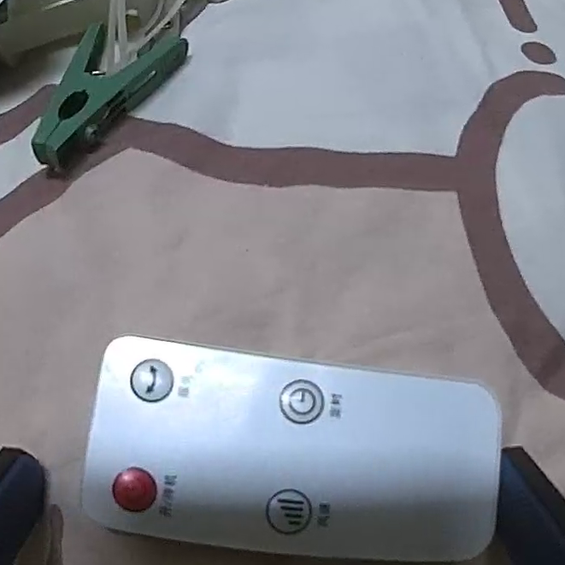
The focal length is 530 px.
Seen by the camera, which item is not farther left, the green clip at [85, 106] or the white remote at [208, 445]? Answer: the white remote
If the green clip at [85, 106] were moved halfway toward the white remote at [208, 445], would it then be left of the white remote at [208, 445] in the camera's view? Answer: yes
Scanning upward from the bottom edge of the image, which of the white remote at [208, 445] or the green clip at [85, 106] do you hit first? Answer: the white remote
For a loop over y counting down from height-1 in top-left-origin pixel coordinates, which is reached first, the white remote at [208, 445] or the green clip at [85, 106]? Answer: the white remote
